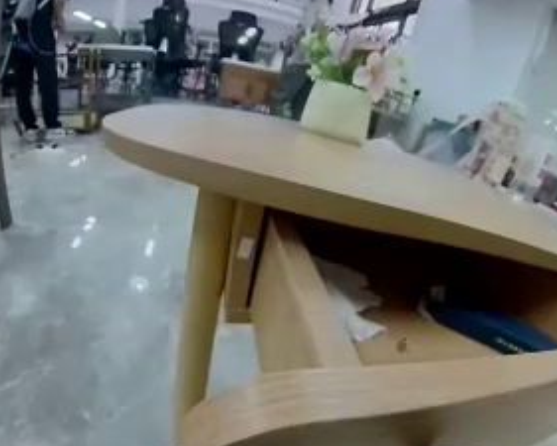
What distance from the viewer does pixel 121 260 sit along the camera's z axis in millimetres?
836

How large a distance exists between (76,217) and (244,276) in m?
1.102

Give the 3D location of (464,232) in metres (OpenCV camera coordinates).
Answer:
(0.112, 0.001, 0.166)

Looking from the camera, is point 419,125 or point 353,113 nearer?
point 353,113

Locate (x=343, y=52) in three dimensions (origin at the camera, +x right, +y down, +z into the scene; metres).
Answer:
(0.086, -0.244, 0.415)

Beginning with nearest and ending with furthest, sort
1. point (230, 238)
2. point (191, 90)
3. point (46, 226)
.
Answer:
point (230, 238) → point (46, 226) → point (191, 90)

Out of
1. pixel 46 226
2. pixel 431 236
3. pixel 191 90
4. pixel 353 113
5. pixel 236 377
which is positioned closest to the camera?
pixel 431 236

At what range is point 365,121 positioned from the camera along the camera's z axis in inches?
17.38

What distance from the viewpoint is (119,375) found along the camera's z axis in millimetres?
482

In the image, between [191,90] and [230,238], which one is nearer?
[230,238]

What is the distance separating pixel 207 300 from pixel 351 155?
203mm

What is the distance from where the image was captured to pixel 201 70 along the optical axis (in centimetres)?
378.5

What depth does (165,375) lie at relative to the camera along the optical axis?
0.504 meters

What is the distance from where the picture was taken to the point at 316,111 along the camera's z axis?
43.6 centimetres

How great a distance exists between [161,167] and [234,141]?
0.071 metres

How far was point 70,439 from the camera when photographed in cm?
34.6

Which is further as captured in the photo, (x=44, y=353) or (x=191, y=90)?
(x=191, y=90)

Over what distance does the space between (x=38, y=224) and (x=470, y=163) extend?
1.291 m

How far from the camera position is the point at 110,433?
14.67 inches

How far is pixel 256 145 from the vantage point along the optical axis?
0.745 ft

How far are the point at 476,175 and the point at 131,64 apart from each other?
335.6 cm

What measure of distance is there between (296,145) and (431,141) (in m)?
3.490

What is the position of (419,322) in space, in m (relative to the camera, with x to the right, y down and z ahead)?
(0.122, 0.081, 0.233)
